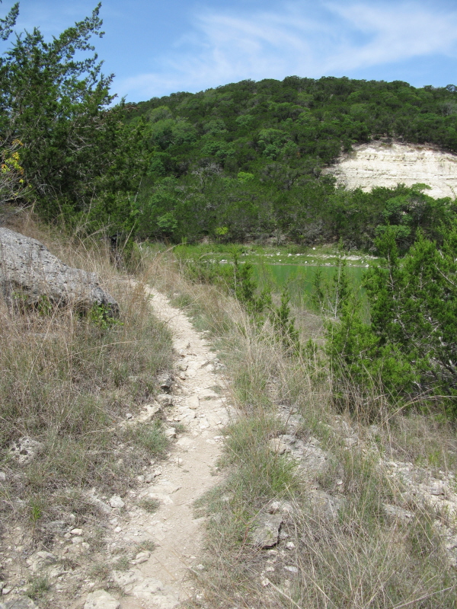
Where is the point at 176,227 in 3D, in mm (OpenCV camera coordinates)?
(-4150, -6089, 36875)

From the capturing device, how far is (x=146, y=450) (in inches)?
128

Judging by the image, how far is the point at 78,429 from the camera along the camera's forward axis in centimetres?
311

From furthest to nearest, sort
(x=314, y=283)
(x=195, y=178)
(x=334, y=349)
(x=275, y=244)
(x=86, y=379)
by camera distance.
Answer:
(x=195, y=178) > (x=275, y=244) > (x=314, y=283) > (x=334, y=349) > (x=86, y=379)

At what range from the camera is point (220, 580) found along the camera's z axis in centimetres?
214

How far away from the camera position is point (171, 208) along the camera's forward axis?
1558 inches

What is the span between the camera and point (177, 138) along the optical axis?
58.3 m

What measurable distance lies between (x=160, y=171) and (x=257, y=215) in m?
19.1

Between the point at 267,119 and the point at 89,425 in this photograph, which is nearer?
the point at 89,425

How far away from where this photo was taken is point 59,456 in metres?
2.80

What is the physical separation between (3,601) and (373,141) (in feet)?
172

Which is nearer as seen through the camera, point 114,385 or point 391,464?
point 391,464

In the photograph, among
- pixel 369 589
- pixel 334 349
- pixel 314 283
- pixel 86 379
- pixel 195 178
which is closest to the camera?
pixel 369 589

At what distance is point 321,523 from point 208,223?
37219mm

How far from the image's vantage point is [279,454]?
3078mm

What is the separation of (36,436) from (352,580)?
6.59 feet

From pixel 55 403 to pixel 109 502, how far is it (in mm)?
775

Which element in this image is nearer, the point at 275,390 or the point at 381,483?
the point at 381,483

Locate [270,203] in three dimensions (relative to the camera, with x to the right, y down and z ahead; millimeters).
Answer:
(3525, -8415, 38656)

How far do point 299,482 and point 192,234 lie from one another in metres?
35.2

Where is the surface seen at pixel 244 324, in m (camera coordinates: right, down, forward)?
(0.17, 0.22, 4.96)

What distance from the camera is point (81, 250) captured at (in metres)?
6.10

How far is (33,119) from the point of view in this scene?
8.65m
